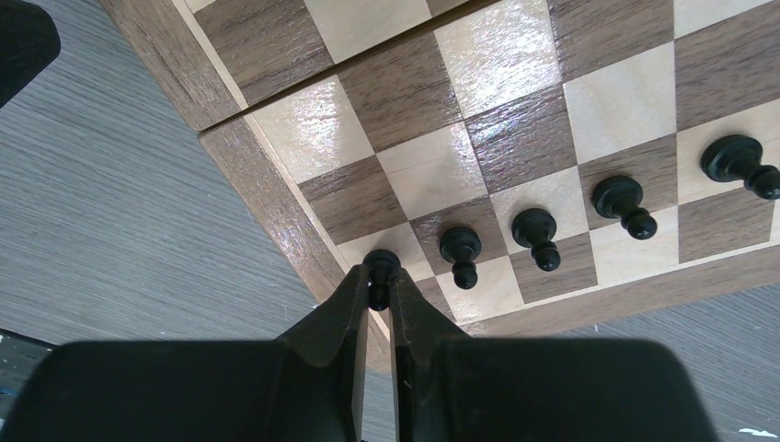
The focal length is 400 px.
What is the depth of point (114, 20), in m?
0.114
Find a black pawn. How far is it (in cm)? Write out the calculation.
Pixel: (732, 154)
Edges: (739, 179), (754, 139)
Apparent span = sqrt((754 - 739)^2 + (179 - 139)^2) = 43 px
Actual span ≈ 1.4 cm
Distance from the camera = focal length * actual span / apparent span = 400 * 1.4 / 43 = 13.0 cm
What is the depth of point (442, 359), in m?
0.035
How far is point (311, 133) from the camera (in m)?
0.130
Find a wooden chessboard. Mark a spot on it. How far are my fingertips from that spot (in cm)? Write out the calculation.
Where the fingertips would meet: at (377, 274), depth ≈ 14.9 cm
Wooden chessboard: at (532, 97), depth ≈ 12.1 cm
Ahead = object depth - fingertip depth = 12.1 - 14.9 = -2.8 cm
Right of the fingertips ≈ 4.8 cm
Down from the fingertips ≈ -5.7 cm
Total distance = sqrt(ahead^2 + right^2 + down^2) = sqrt((-2.8)^2 + 4.8^2 + (-5.7)^2) = 8.0 cm
